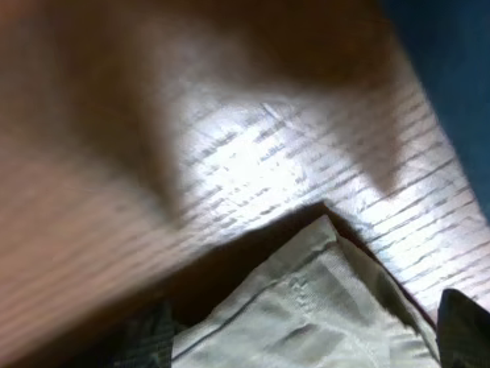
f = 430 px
Query: how far the beige cloth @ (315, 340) from gripper fingers
Give it in cm. Just the number.
Result: 2.7
